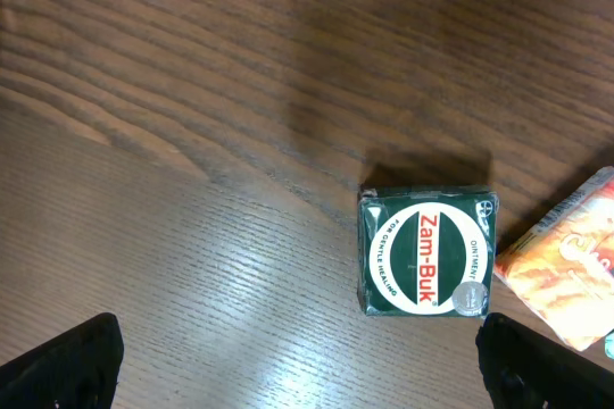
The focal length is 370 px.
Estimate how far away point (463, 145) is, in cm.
18.8
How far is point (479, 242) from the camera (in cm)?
17.1
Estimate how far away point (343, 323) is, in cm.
21.4
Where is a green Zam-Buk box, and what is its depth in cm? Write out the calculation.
Position in the image: (425, 225)
Edges: (359, 251), (494, 251)
Size in pixels = 494 - 359 = 135 px
True size ≈ 6.2 cm
Depth = focal length · true size / size in pixels = 370 · 6.2 / 135 = 17.0 cm
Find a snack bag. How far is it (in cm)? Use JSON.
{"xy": [578, 268], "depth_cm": 16.6}
